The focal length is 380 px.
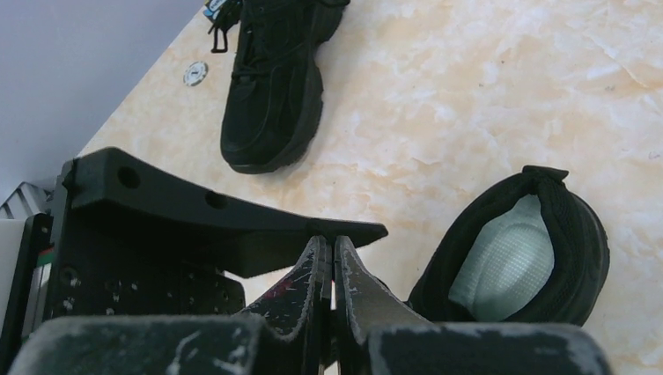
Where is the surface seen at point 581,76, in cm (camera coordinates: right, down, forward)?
(21.2, -9.5, 31.4)

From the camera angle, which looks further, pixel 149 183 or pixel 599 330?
pixel 599 330

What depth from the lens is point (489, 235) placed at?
22.9 cm

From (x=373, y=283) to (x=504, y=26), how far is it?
14.13 inches

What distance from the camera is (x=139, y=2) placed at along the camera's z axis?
58.8 centimetres

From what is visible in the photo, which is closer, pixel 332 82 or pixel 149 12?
pixel 332 82

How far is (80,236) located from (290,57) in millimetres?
300

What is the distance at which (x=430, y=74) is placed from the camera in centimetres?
37.6

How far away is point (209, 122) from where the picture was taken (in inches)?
19.02

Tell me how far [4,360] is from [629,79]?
0.404 metres

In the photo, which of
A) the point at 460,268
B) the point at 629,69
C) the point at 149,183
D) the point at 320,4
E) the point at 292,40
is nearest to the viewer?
the point at 149,183

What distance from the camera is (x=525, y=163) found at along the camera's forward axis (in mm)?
306

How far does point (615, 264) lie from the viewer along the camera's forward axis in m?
0.255

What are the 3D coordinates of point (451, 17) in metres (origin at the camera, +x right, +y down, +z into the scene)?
(0.125, -0.178, 0.393)

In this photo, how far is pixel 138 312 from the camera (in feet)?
0.417

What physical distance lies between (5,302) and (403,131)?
0.314m

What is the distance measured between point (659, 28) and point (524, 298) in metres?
0.268

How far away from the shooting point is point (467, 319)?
0.226 meters

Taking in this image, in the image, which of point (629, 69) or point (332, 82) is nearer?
point (629, 69)

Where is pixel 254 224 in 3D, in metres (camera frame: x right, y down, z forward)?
(-0.029, 0.014, 0.146)

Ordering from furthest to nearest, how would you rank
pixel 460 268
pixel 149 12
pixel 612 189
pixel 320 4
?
pixel 149 12, pixel 320 4, pixel 612 189, pixel 460 268

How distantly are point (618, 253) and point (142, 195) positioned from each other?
0.296m

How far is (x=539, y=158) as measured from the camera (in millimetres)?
303
